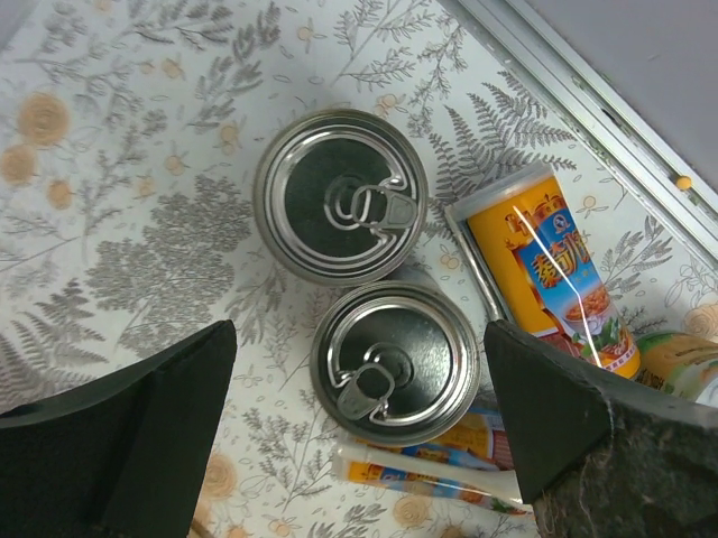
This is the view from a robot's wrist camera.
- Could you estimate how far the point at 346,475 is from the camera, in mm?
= 277
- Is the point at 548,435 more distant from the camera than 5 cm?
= Yes
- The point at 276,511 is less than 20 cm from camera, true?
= No
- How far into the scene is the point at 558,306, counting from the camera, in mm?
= 259
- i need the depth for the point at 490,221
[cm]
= 25.9
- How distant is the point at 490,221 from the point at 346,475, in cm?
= 18.2
